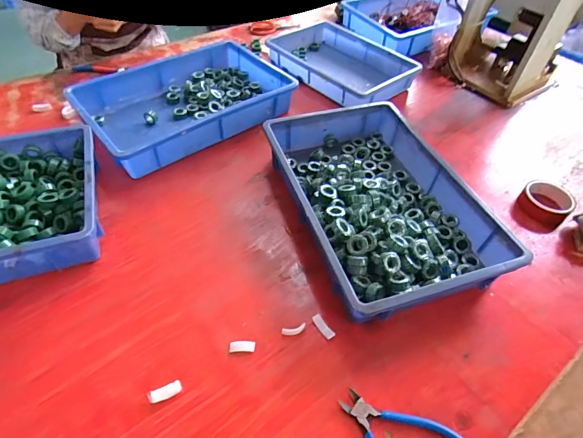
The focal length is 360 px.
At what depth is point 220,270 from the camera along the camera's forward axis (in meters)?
0.579

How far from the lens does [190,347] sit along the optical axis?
0.492 metres

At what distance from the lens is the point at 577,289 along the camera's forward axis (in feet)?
1.892

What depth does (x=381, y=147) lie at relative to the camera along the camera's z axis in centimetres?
77.3

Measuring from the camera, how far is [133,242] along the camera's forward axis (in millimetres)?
612

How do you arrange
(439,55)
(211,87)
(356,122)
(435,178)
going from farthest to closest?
(439,55)
(211,87)
(356,122)
(435,178)

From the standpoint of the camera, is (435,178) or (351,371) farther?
(435,178)

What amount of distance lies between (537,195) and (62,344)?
0.843m

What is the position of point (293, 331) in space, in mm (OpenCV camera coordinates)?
(3, 159, 506)

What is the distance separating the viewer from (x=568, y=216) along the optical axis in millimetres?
681

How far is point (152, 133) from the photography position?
31.12 inches

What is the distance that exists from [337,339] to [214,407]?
18.3 centimetres

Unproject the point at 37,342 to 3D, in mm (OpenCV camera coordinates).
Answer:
(-346, 169, 488)

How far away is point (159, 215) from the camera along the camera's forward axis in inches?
25.89

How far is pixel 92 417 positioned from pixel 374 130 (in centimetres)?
70.9

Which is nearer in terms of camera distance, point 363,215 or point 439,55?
point 363,215

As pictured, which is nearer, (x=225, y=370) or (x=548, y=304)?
(x=225, y=370)

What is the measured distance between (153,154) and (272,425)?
50.7cm

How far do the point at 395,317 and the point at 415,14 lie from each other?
3.555ft

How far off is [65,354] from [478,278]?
573 millimetres

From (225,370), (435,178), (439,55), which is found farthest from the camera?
(439,55)

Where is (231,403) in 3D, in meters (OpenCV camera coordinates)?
(-0.074, 0.230, 0.446)

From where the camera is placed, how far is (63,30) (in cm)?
102.9
